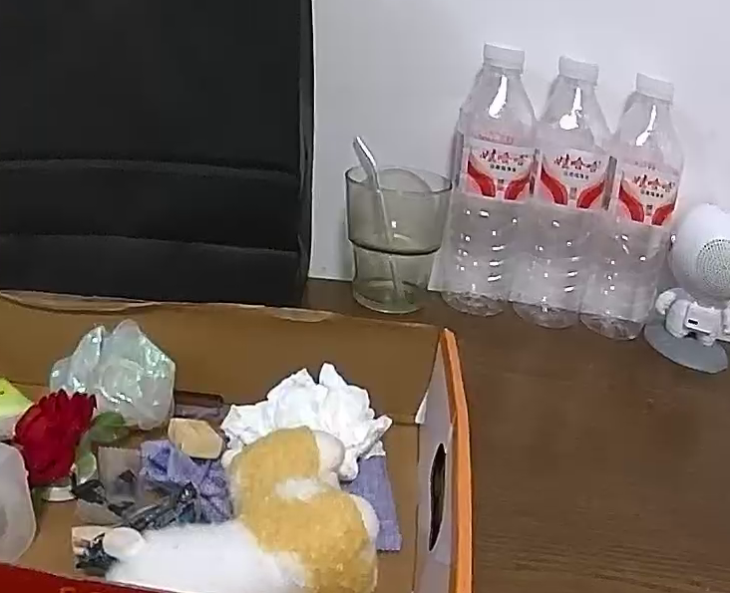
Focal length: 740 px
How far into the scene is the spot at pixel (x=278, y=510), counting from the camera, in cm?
29.3 cm
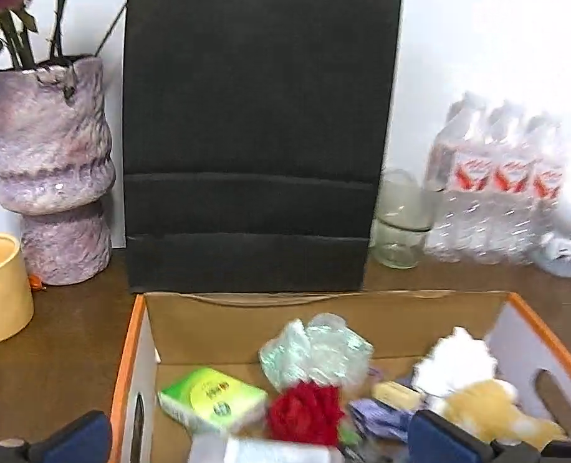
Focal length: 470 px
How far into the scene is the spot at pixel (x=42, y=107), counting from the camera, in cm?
37.4 cm
